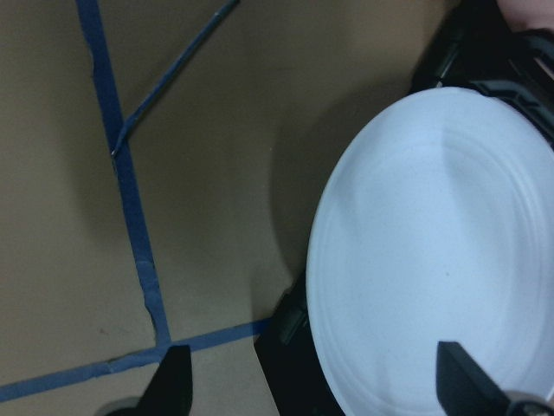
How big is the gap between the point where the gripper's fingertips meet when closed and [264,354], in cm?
8.9

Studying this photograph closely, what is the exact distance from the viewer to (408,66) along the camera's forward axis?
24.3 centimetres

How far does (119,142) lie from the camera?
0.679 feet

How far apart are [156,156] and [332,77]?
10.9 cm

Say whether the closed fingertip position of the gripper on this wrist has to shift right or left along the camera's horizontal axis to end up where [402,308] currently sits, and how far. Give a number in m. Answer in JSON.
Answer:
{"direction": "right", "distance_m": 0.062}

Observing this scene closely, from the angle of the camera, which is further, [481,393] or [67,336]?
[67,336]

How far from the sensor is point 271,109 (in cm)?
22.6

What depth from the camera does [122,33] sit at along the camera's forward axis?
0.646 ft

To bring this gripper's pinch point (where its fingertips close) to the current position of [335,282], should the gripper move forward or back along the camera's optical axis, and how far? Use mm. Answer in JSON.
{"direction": "forward", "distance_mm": 58}

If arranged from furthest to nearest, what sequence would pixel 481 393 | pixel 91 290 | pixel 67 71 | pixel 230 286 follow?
pixel 230 286
pixel 91 290
pixel 67 71
pixel 481 393

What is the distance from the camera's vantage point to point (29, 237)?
205 millimetres

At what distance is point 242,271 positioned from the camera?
243mm

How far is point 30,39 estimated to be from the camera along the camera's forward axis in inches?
7.36

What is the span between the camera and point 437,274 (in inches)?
9.92

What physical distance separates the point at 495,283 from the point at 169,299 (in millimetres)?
210

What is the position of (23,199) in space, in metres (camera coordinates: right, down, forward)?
(-0.128, -0.005, 0.201)

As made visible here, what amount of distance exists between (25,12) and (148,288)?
149mm

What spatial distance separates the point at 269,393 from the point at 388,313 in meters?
0.099

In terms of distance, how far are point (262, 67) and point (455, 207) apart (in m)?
0.148

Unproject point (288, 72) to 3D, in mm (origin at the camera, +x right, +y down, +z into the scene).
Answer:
(5, -76, 224)

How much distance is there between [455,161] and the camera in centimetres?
24.7

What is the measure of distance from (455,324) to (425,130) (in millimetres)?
127

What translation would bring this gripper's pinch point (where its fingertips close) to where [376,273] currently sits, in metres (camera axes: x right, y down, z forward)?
(0.044, -0.020, 0.072)

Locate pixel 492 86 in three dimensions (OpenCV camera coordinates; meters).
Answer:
(0.116, -0.067, 0.219)

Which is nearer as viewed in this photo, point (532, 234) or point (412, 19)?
point (412, 19)

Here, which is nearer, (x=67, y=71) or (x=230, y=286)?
(x=67, y=71)

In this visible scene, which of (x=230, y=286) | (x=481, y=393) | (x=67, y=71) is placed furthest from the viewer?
(x=230, y=286)
